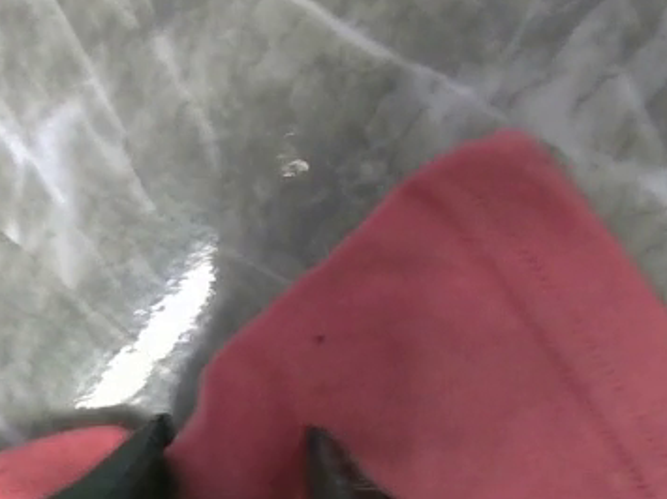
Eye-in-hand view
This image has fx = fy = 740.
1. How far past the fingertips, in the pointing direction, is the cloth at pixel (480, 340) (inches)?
about 0.3 in
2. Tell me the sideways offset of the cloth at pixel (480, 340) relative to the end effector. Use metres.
right: 0.046 m
